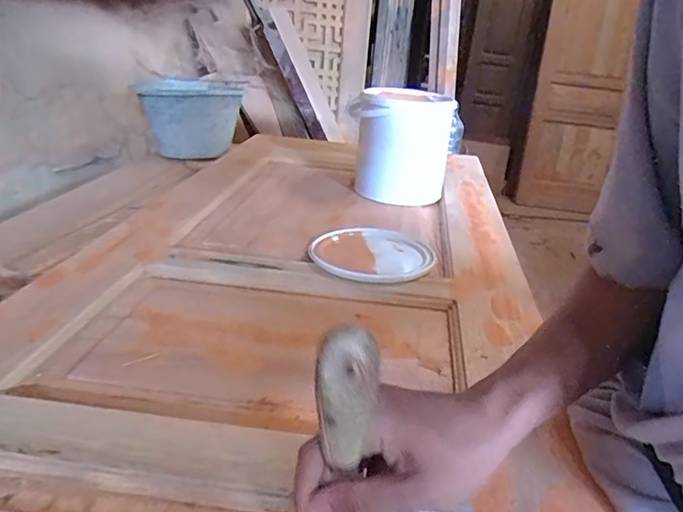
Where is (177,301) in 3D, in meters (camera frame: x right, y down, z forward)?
(-0.193, 0.053, 0.602)

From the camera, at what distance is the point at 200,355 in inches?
19.99

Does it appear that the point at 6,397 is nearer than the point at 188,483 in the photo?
No

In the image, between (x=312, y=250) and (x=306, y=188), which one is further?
(x=306, y=188)

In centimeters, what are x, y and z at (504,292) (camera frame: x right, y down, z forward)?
(21.3, 4.8, 63.7)

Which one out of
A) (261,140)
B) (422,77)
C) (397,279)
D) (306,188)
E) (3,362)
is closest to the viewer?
(3,362)

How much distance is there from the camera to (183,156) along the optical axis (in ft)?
3.98

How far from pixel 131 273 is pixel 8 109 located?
2.812 feet

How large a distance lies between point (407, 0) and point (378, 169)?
5.056 ft

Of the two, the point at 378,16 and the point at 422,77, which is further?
the point at 422,77

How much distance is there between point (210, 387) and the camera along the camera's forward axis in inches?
18.27

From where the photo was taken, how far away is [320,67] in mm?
1866

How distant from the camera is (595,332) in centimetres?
33.8

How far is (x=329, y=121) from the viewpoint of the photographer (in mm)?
1908

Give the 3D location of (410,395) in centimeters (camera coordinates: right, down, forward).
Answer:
(4.0, 8.0, 28.5)

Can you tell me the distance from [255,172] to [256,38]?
2.590ft

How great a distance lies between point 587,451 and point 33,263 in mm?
710

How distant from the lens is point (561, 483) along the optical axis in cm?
36.2

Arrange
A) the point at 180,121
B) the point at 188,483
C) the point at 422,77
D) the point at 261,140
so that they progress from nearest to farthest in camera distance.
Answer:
the point at 188,483, the point at 180,121, the point at 261,140, the point at 422,77

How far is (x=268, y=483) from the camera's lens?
363 millimetres

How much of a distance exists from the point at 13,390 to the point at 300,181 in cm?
70.9

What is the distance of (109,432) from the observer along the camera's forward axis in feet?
1.32

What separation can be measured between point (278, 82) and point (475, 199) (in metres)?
1.09
